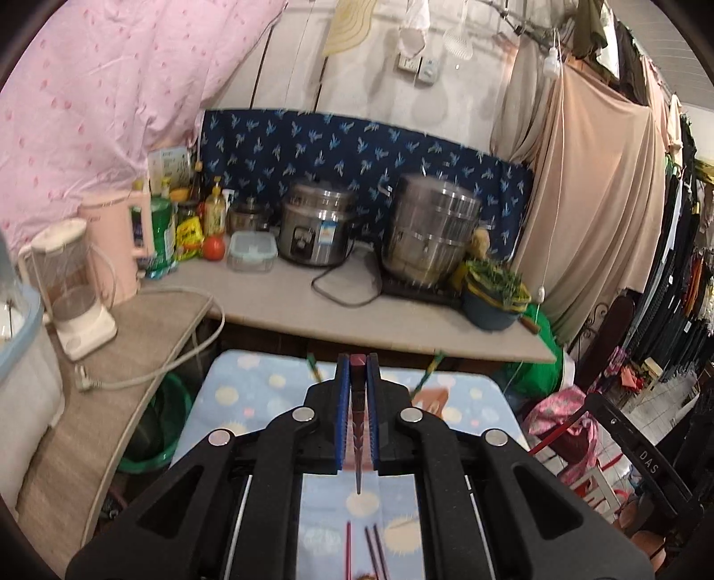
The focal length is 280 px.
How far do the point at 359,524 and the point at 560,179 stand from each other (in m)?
1.27

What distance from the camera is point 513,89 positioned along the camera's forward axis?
845 mm

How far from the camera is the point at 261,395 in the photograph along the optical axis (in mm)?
475

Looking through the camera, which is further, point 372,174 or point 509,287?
point 372,174

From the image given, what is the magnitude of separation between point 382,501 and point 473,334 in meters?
0.57

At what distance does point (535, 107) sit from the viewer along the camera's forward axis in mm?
811

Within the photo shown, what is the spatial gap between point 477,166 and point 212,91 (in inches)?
44.91

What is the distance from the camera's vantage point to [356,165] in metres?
0.99

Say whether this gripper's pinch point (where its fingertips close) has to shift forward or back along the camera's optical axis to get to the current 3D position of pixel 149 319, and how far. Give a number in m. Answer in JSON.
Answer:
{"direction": "forward", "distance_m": 0.331}

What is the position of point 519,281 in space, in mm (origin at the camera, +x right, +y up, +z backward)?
(483, 23, -719)

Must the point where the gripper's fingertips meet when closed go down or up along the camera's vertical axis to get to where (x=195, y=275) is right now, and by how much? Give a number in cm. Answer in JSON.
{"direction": "up", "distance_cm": 7.5}

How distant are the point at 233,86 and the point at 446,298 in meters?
1.24

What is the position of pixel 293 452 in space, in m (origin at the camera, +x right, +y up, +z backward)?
(-0.017, -0.042, -0.061)

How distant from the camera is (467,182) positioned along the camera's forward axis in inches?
40.75

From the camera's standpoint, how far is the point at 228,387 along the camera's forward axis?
469 mm

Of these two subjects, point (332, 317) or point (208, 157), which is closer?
point (332, 317)

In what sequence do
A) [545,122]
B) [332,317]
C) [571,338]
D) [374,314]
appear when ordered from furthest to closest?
1. [571,338]
2. [545,122]
3. [374,314]
4. [332,317]

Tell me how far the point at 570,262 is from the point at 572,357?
0.52 meters

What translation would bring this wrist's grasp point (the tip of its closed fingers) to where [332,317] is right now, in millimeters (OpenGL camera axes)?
(-64, -36, -556)

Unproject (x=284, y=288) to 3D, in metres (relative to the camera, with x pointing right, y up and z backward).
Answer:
(-0.205, 0.003, -0.754)

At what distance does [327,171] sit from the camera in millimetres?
1005

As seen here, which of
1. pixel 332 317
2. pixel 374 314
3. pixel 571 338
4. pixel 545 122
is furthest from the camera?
pixel 571 338

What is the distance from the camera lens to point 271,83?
88.9cm

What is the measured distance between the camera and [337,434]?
0.234 ft

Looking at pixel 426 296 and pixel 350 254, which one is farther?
pixel 350 254

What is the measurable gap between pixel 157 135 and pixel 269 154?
0.46m

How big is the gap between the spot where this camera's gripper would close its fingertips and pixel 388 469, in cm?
7.0
